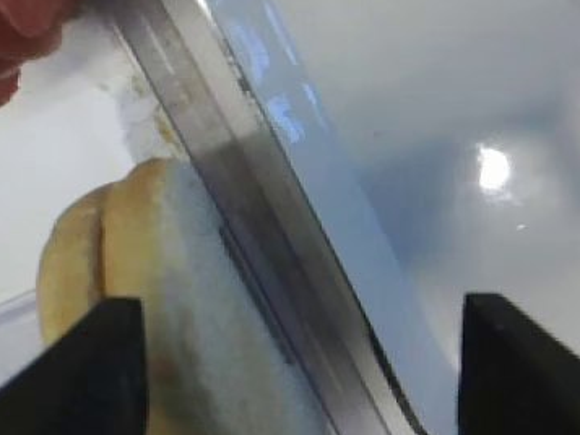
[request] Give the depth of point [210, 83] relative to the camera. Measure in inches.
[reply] 8.4 in
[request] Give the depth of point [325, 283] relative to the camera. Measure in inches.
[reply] 8.9 in
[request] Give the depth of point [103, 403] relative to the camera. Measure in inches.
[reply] 3.9 in
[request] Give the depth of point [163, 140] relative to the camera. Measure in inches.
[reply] 8.8 in
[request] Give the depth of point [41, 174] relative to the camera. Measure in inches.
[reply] 9.1 in
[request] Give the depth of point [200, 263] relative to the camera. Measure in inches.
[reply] 6.2 in
